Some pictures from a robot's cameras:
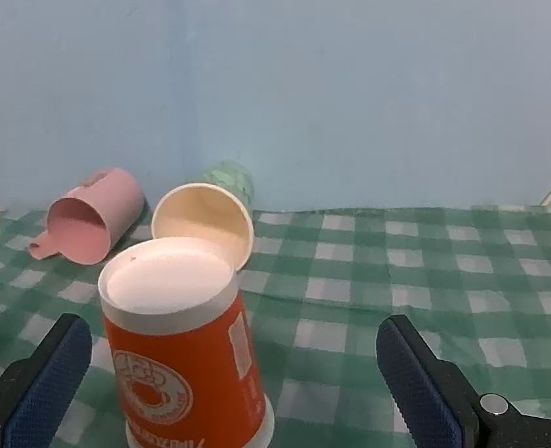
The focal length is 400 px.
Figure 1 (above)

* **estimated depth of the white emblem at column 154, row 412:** 15.3 cm
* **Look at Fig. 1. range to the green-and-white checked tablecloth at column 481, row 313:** 27.9 cm
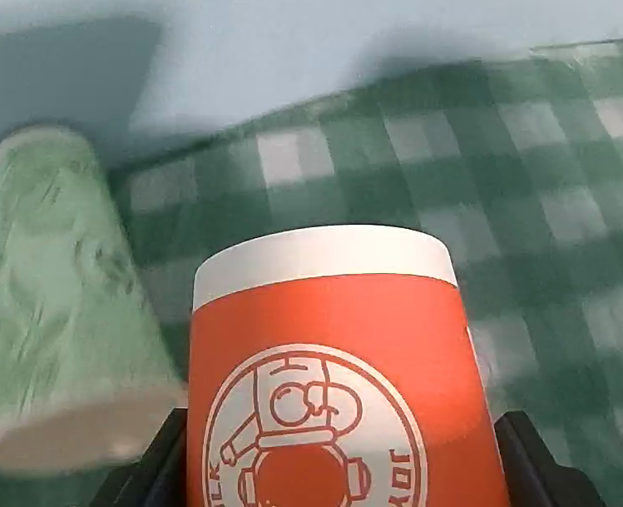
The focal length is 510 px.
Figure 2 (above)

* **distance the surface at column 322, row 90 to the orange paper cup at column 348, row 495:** 21.9 cm
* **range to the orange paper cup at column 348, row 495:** 7.3 cm
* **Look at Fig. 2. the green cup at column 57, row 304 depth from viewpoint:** 15.6 cm
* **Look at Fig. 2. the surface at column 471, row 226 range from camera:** 24.0 cm
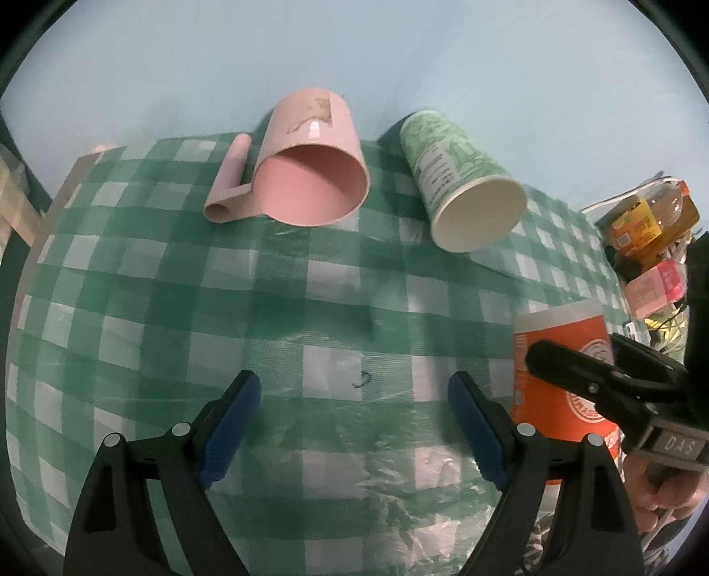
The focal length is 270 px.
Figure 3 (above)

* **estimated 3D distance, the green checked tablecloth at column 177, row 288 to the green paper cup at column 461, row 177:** 19.5 cm
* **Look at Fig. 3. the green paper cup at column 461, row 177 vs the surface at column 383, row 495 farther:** the green paper cup at column 461, row 177
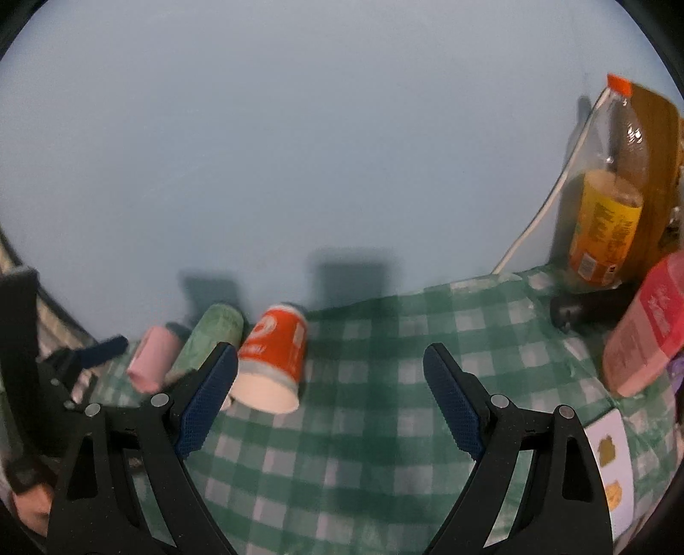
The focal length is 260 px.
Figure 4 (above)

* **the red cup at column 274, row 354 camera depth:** 24.1 cm
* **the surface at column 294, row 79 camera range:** 16.7 cm
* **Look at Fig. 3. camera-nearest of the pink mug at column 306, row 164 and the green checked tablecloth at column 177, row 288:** the green checked tablecloth
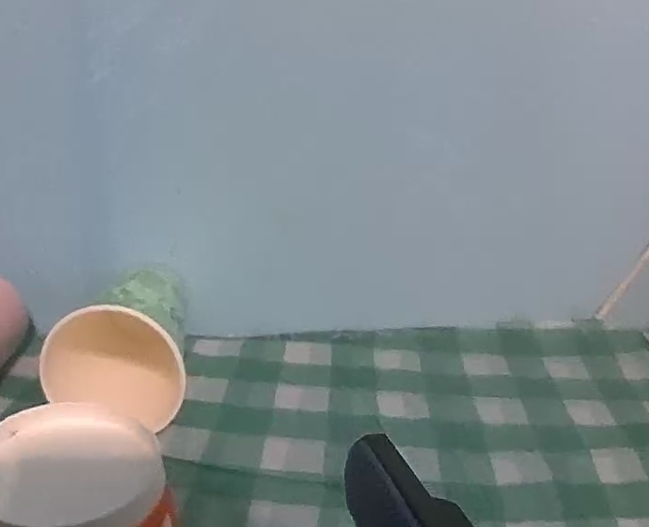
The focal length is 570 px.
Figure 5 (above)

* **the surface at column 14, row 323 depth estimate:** 35.7 cm
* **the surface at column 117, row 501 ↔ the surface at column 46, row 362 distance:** 19.3 cm
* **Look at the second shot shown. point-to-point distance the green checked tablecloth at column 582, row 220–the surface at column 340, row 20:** 15.8 cm
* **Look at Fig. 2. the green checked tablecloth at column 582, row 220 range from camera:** 24.1 cm
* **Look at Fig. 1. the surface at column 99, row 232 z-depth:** 40.5 cm
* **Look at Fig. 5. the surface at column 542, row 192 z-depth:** 41.9 cm
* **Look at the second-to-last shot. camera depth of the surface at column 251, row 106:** 18.2 cm
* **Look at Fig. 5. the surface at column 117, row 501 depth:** 12.8 cm
